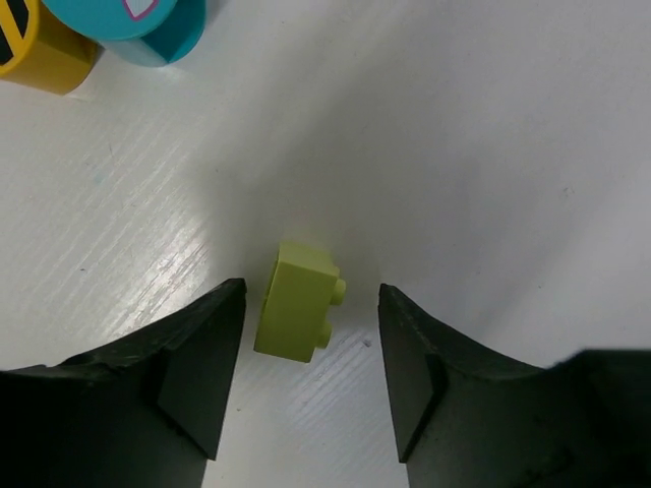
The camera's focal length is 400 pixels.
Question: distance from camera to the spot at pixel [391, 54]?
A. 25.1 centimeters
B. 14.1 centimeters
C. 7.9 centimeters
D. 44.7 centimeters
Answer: B

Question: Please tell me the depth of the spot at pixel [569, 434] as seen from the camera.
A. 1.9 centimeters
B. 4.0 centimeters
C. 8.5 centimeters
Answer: B

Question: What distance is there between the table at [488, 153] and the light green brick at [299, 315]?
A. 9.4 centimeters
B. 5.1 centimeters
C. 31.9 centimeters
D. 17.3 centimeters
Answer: A

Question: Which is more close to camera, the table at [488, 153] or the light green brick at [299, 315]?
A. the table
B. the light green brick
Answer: B

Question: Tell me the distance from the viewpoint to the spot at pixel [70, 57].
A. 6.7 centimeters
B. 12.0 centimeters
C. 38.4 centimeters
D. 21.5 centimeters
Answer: B

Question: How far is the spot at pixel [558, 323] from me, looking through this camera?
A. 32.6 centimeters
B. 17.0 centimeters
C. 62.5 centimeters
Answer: B

